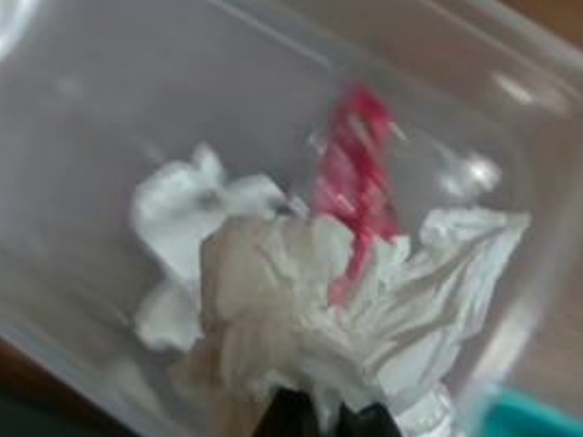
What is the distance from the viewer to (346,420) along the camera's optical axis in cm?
8.4

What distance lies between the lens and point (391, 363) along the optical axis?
0.287 feet

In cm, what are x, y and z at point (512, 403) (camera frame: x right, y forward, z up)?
(9.7, 31.0, -8.0)

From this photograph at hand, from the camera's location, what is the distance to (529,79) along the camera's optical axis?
0.256m

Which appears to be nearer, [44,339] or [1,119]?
[44,339]

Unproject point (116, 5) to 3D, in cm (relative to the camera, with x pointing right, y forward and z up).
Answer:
(-8.9, 36.3, 11.0)

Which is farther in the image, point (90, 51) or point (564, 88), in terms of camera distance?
point (90, 51)

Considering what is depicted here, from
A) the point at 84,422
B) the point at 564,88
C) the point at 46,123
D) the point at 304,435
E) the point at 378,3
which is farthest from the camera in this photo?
the point at 46,123

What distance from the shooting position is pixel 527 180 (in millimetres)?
336

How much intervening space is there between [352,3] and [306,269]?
0.247 meters

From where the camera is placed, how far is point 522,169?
338 mm

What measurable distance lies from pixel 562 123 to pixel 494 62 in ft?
0.116

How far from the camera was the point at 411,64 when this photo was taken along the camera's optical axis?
335mm

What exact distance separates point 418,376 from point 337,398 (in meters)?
0.013

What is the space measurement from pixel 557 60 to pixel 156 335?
0.666 feet

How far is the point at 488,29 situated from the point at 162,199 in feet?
0.532

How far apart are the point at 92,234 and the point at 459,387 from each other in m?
0.193

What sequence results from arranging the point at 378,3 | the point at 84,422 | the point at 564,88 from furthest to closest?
the point at 84,422 > the point at 378,3 > the point at 564,88

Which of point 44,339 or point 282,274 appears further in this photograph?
point 44,339

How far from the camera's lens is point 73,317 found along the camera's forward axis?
13.01 inches

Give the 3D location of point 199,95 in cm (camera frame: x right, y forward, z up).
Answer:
(-4.5, 35.2, 6.2)

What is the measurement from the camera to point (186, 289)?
1.039 ft

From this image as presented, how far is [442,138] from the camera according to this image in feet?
1.120
